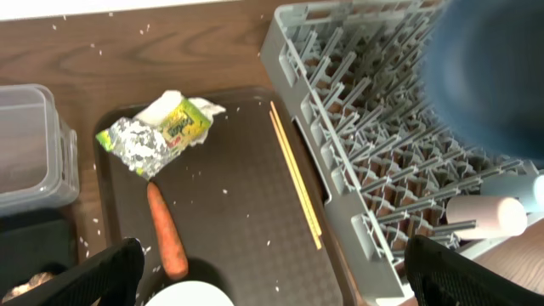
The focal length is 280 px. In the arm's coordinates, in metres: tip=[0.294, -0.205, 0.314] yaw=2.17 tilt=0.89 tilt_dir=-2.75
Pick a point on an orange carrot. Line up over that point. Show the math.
Orange carrot: pixel (171, 246)
Where the gripper would land: (212, 265)
Error right in the image: about -0.056 m
Error up in the image: about 0.021 m
Image right, in the arm's axes = (cos(yaw), sin(yaw)) = (cos(2.17), sin(2.17)) = (-0.564, 0.826)
Image up, in the arm's axes = (-sin(yaw), cos(yaw)) = (-0.826, -0.564)
Move = error right * image right + error up * image up = -0.056 * (-0.564, 0.826) + 0.021 * (-0.826, -0.564) = (0.014, -0.058) m
Goal = tip + move = (0.294, -0.205) + (0.014, -0.058) = (0.308, -0.263) m
Distance to move = sqrt(0.014^2 + (-0.058)^2) = 0.060 m
Lined up to begin with (within 0.02 m)? 0.060 >= 0.02, so no
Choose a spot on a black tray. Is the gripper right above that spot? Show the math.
Black tray: pixel (236, 164)
Where the gripper would land: (212, 265)
Error right in the image: about 0.023 m
Error up in the image: about 0.150 m
Image right, in the arm's axes = (cos(yaw), sin(yaw)) = (cos(2.17), sin(2.17)) = (-0.564, 0.826)
Image up, in the arm's axes = (-sin(yaw), cos(yaw)) = (-0.826, -0.564)
Move = error right * image right + error up * image up = 0.023 * (-0.564, 0.826) + 0.150 * (-0.826, -0.564) = (-0.137, -0.066) m
Goal = tip + move = (0.294, -0.205) + (-0.137, -0.066) = (0.157, -0.271) m
Distance to move = sqrt((-0.137)^2 + (-0.066)^2) = 0.152 m
Lined up (within 0.02 m)? 0.152 >= 0.02, so no
